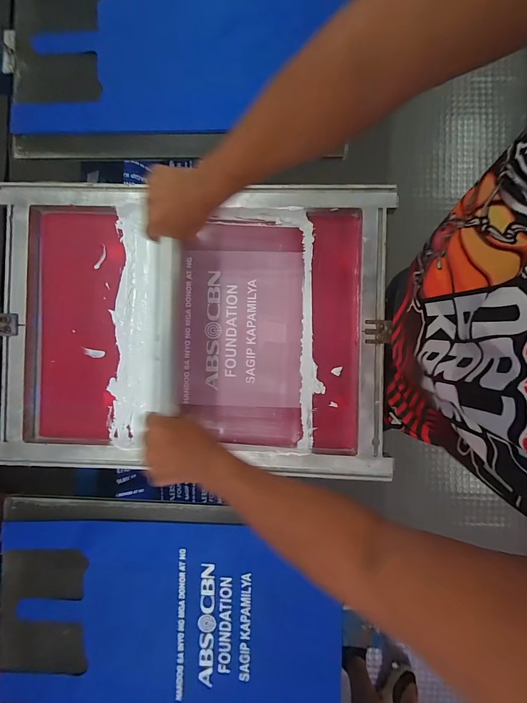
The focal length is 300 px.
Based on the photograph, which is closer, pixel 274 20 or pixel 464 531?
pixel 274 20

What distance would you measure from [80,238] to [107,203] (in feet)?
0.256

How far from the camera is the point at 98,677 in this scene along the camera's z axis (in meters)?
0.537

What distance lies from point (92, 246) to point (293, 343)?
391 mm

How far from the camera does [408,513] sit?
0.860 m

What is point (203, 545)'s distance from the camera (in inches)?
21.01

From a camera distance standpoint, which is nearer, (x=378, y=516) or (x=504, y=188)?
(x=504, y=188)

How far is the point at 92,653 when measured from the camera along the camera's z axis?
0.540 m

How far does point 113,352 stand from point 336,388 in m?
0.395

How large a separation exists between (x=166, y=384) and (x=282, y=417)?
0.683 ft

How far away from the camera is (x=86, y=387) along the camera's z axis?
1.740ft

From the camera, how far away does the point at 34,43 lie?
534mm

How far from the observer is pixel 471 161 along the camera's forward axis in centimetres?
130.5

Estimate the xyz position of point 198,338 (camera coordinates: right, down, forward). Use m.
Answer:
(-0.114, -0.024, 0.529)

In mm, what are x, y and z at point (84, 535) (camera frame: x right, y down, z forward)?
(-315, 322, 534)

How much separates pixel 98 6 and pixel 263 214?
1.676 ft

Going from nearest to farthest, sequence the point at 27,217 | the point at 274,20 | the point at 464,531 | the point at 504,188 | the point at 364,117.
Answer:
1. the point at 504,188
2. the point at 364,117
3. the point at 27,217
4. the point at 274,20
5. the point at 464,531

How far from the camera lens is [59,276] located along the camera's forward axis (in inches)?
20.29

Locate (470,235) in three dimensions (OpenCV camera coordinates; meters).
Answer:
(0.158, -0.089, 0.229)

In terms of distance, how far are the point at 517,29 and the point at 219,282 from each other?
1.389 feet

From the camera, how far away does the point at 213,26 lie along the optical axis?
0.569 metres

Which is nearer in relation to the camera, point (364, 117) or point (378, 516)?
point (364, 117)

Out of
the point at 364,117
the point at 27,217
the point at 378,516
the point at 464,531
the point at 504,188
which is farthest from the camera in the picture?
the point at 464,531
